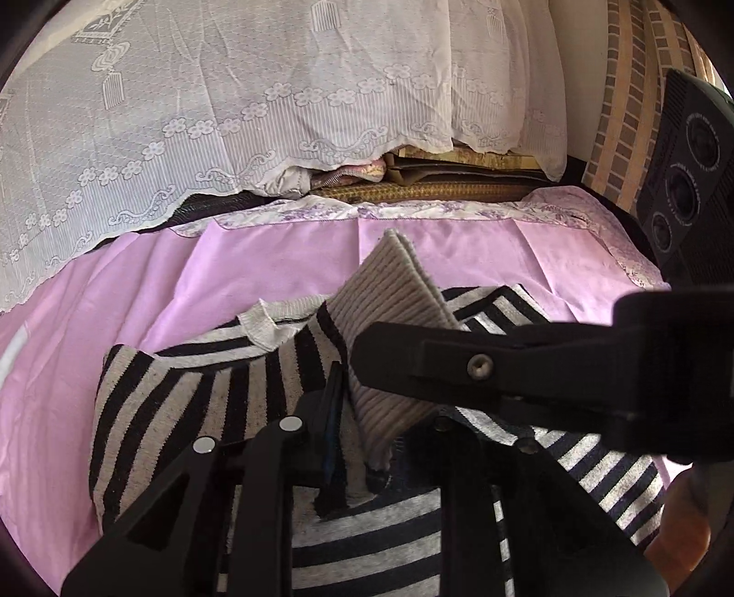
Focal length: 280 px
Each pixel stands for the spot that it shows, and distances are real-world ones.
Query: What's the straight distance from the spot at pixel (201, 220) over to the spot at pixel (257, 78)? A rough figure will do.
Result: The distance is about 30 cm.
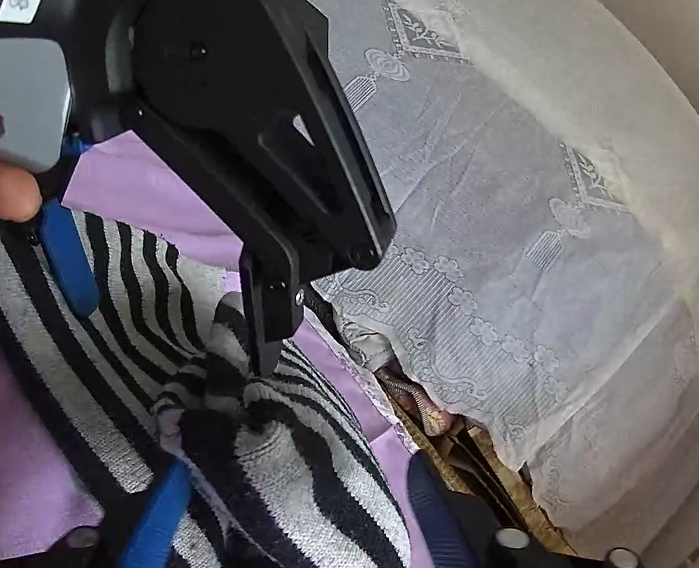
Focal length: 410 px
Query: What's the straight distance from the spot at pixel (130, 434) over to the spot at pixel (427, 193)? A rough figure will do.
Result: The distance is about 67 cm.
